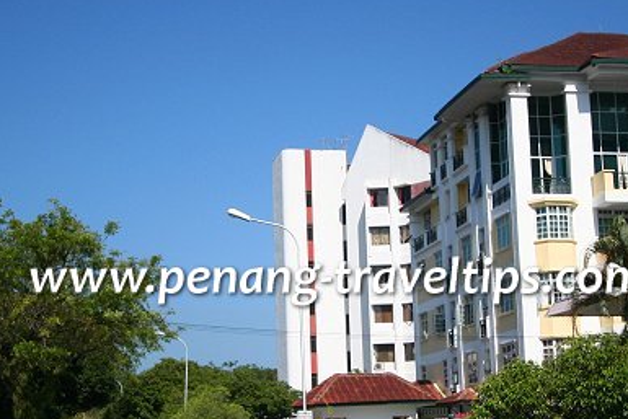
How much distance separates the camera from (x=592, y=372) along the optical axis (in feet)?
72.3

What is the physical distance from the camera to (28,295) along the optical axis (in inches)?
1761

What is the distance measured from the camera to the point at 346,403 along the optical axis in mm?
57144

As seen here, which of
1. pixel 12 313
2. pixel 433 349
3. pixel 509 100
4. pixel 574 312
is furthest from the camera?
pixel 433 349

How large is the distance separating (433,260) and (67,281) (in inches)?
949

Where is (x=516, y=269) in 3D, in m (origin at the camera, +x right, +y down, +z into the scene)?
(8.85, 2.64, 50.76)

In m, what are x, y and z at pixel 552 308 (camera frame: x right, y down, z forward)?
(7.28, 3.04, 35.39)

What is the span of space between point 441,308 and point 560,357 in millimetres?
39172

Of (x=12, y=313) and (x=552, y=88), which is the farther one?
(x=552, y=88)

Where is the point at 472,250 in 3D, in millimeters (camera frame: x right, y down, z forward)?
(7743, 1999, 56873)

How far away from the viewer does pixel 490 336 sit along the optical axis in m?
53.7

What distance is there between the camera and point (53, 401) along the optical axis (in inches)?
1964

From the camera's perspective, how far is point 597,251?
30859 mm

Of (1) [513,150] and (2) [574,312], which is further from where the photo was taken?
(1) [513,150]

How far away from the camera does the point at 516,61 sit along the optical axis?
53008 millimetres

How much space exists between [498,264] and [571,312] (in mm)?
20705

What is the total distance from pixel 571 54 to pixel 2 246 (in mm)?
27238

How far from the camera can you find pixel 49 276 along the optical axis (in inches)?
1779

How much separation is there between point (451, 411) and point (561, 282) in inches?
288

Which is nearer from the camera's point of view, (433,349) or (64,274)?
(64,274)

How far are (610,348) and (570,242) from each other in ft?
92.7

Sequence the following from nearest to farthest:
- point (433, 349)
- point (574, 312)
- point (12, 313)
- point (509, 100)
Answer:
1. point (574, 312)
2. point (12, 313)
3. point (509, 100)
4. point (433, 349)

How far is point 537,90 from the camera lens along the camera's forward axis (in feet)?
173
